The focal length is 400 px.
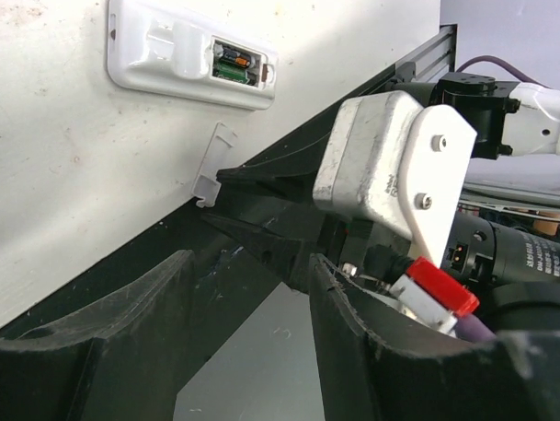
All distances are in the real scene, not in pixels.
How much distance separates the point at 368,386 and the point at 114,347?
0.044m

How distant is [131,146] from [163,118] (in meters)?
0.028

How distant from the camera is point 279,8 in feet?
1.020

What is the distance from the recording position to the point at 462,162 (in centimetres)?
16.4

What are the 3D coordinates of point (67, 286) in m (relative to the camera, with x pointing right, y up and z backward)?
(-0.116, -0.041, -0.211)

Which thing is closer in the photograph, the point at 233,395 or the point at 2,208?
the point at 2,208

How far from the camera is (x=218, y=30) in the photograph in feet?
0.782

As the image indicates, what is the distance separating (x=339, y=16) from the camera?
1.269 feet

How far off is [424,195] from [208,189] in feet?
0.548

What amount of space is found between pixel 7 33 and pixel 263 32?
0.593 ft

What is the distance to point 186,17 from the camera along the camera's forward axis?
219 mm

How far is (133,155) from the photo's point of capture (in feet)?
0.753

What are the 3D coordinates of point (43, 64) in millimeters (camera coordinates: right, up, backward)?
(-110, 68, -180)

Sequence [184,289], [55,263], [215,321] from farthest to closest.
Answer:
[215,321]
[55,263]
[184,289]

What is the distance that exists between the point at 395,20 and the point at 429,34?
14.8 centimetres

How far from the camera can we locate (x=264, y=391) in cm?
40.7

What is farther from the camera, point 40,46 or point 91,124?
point 91,124

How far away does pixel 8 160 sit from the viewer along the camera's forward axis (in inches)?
6.91

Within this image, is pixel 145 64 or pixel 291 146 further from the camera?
pixel 291 146

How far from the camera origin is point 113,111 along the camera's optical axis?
0.702 ft

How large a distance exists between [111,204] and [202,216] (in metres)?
0.070

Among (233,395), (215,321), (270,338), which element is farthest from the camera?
(270,338)

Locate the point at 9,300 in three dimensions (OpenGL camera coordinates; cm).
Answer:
(-13.2, -4.4, -18.7)
